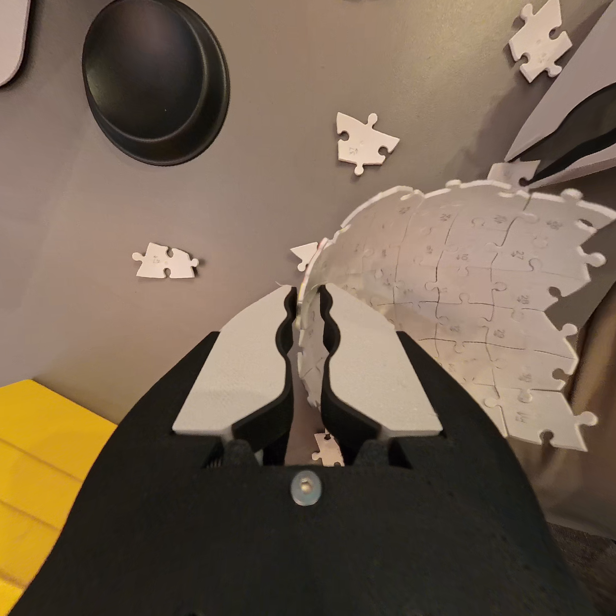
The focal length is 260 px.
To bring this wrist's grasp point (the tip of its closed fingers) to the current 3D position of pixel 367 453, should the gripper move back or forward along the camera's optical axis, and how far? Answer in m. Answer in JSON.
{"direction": "back", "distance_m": 0.085}

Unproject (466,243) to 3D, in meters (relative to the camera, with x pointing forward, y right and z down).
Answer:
(0.133, 0.082, -0.033)

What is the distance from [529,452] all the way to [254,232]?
0.28m

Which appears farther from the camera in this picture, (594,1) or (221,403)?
(594,1)

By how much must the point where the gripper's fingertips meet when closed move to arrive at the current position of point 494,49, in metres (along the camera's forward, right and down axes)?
(0.005, 0.107, -0.138)

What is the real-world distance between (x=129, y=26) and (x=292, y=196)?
4.93 inches

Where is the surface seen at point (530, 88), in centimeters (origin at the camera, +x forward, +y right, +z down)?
(15.1, 13.0, -12.8)

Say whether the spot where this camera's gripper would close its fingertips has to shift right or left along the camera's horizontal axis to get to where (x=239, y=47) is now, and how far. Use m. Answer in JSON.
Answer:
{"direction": "left", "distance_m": 0.041}

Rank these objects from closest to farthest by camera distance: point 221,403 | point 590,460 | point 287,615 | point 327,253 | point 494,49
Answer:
point 287,615
point 221,403
point 327,253
point 494,49
point 590,460

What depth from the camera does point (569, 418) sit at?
0.11 m

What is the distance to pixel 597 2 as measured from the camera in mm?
141

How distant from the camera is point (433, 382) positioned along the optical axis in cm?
7.4

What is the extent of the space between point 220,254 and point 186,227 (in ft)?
0.10

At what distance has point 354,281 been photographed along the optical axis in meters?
0.16

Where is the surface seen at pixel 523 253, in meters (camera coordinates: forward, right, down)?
(0.121, 0.101, -0.026)

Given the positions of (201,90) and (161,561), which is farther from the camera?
(201,90)

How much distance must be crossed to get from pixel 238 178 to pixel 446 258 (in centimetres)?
13.8

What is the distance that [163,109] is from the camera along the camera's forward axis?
0.15m

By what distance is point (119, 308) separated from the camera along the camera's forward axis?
0.19 metres

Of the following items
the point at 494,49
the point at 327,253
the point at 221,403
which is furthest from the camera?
the point at 494,49

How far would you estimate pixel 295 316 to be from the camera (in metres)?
0.12

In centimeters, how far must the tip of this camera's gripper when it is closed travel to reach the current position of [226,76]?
13.9

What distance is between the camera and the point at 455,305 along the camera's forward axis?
0.16 metres

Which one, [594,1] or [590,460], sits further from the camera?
[590,460]

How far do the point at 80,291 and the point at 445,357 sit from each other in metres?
0.26

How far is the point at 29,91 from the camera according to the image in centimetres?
16.5

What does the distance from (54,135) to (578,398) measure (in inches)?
16.71
